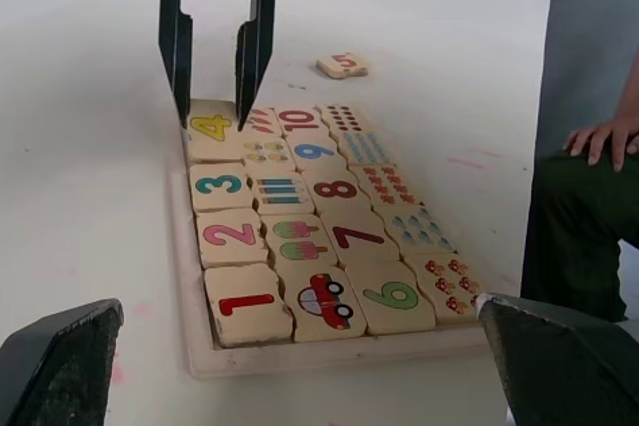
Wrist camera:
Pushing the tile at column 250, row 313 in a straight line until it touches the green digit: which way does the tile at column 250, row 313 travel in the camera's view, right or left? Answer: right
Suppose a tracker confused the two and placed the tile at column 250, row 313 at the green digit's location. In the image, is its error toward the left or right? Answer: right
